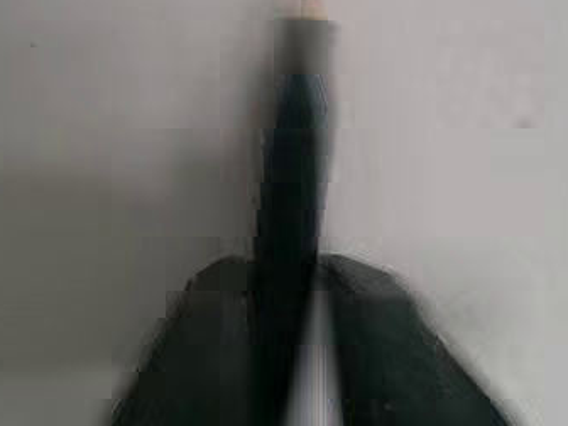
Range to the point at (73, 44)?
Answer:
9.5 centimetres
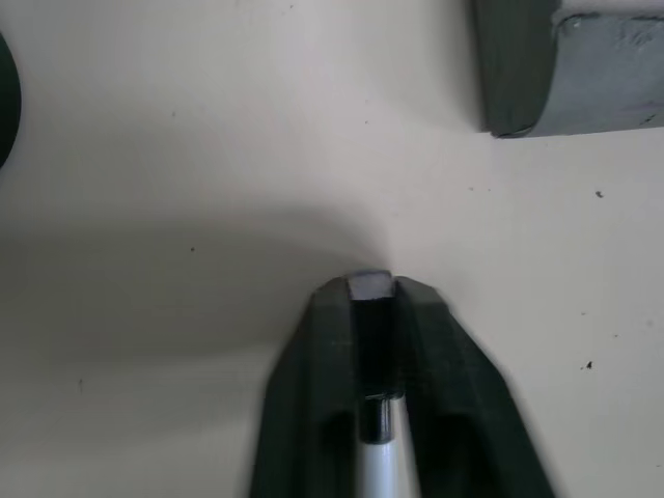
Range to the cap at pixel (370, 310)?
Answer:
9.1 centimetres
